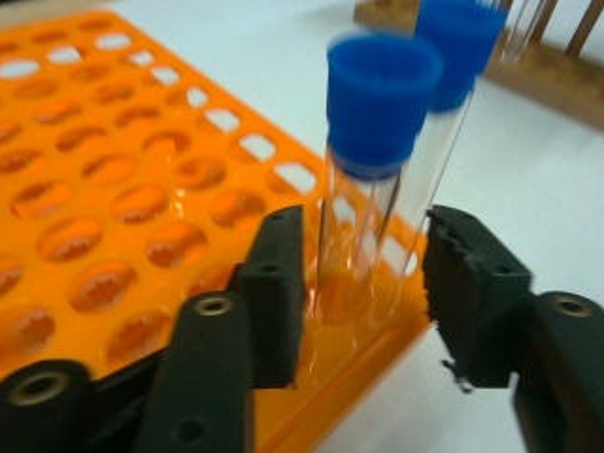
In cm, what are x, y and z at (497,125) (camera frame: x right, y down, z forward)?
(12.6, -6.5, 25.6)

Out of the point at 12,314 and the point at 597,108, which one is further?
the point at 597,108

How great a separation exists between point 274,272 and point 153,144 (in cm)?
10.8

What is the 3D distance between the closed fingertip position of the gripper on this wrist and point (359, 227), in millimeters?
32

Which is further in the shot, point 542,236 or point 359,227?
point 542,236

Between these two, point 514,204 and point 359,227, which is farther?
point 514,204

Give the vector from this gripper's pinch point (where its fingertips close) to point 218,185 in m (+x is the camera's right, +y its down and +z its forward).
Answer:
(-0.045, -0.022, 0.029)

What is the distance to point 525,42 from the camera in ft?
0.912

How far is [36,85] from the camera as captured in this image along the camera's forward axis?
0.184m

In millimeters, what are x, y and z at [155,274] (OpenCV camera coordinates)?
(-41, 14, 118)

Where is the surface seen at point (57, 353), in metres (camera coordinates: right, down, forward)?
(-0.059, 0.031, 0.102)

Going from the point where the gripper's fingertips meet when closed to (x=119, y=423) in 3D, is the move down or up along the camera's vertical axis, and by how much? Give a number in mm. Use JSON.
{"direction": "down", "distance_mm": 21}

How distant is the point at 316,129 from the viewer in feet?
0.812

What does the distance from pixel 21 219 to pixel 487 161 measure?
8.73 inches

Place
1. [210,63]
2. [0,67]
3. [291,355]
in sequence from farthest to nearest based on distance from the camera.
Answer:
[210,63], [0,67], [291,355]

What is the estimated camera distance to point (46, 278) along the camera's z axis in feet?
0.383

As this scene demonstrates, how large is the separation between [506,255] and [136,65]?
0.618ft

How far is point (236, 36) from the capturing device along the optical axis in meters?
0.326

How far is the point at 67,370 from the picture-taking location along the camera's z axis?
0.061 m

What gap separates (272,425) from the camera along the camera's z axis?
8.9cm

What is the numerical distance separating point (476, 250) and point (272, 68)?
25.2 centimetres

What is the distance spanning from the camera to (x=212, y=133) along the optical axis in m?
0.162

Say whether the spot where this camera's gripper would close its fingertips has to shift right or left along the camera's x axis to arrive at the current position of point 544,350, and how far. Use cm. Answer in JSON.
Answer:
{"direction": "right", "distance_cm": 2.0}

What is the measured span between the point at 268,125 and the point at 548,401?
13.4 centimetres

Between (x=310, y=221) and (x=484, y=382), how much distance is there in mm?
65

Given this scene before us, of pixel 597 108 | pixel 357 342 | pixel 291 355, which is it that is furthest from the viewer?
pixel 597 108

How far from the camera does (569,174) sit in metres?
0.226
